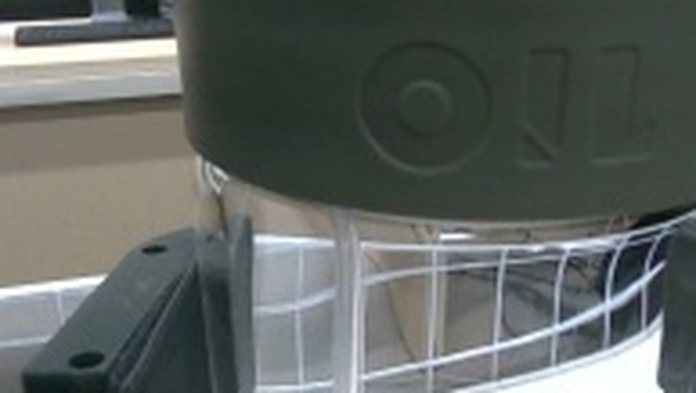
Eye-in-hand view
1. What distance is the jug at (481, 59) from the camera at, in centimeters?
approximately 5.5 centimeters
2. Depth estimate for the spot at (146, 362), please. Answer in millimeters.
approximately 76 millimeters
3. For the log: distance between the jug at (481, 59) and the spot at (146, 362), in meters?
approximately 0.044 meters
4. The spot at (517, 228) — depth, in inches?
approximately 2.4 inches
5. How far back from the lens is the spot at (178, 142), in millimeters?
approximately 1412 millimeters
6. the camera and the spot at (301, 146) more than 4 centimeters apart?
yes
